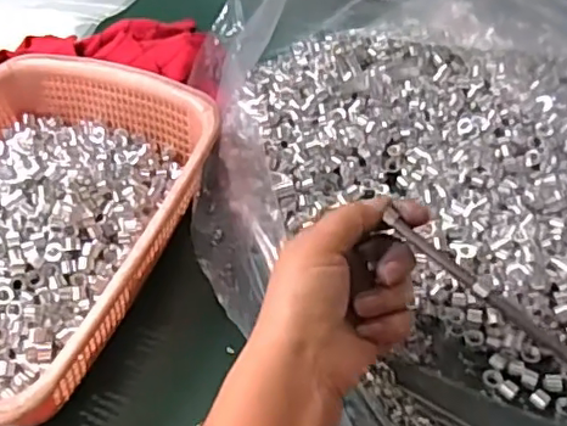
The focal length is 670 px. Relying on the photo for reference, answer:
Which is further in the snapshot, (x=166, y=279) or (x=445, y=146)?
(x=445, y=146)

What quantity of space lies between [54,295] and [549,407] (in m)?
0.317

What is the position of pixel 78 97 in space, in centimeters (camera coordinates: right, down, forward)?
(-17.8, -10.0, 56.8)

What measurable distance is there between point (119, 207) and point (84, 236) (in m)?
0.036

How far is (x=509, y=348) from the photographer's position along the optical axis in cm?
45.4

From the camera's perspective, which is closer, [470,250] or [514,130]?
[470,250]

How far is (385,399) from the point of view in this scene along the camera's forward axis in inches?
17.17

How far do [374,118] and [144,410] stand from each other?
0.961 feet

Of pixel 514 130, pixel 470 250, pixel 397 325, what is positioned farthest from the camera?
pixel 514 130

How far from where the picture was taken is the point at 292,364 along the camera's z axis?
1.156 feet

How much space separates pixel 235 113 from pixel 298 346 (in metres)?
0.284

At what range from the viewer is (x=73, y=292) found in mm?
452

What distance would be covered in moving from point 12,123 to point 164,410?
0.917 ft

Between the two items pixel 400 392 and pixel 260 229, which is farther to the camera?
pixel 260 229

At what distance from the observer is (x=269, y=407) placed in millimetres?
345

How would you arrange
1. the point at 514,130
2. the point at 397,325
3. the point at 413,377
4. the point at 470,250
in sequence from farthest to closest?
the point at 514,130 → the point at 470,250 → the point at 413,377 → the point at 397,325

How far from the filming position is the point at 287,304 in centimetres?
36.4

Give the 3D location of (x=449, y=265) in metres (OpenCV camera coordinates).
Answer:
(0.095, 0.030, 0.404)

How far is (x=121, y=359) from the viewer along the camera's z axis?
459 mm

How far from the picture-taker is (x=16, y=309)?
0.434 meters

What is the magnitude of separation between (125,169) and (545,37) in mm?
384

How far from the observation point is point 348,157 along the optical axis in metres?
0.552

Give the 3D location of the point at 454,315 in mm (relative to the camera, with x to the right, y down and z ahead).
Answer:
(112, 67, 469)
